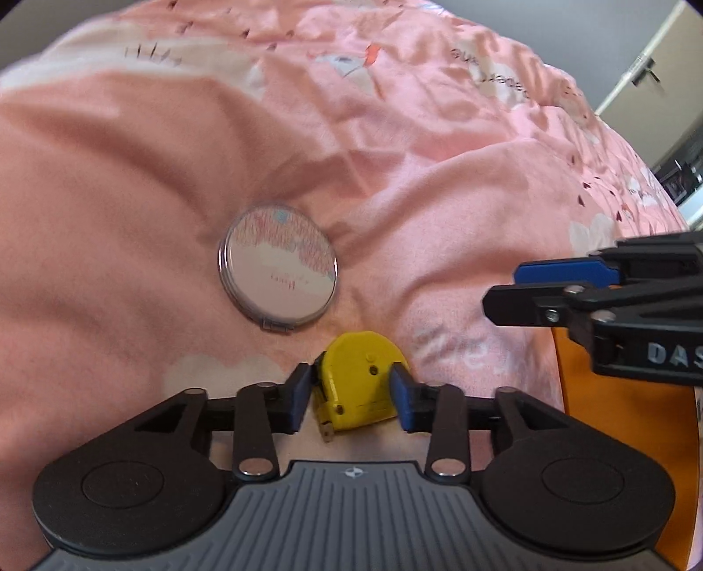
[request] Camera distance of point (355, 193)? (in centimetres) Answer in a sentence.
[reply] The distance from the camera to point (355, 193) is 20.8 centimetres.
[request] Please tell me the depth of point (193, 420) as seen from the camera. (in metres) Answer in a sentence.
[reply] The z-distance from the camera to point (193, 420) is 0.074 metres.
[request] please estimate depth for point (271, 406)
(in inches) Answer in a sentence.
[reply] The camera is separated from point (271, 406) by 3.7 inches.
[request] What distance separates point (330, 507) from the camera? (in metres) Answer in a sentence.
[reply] The distance between the lens and point (330, 507) is 0.048 metres.
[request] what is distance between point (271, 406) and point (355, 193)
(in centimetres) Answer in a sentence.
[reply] Taking depth into account, point (271, 406) and point (355, 193) are 15.4 centimetres apart.
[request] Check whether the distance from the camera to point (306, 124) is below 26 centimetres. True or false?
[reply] True
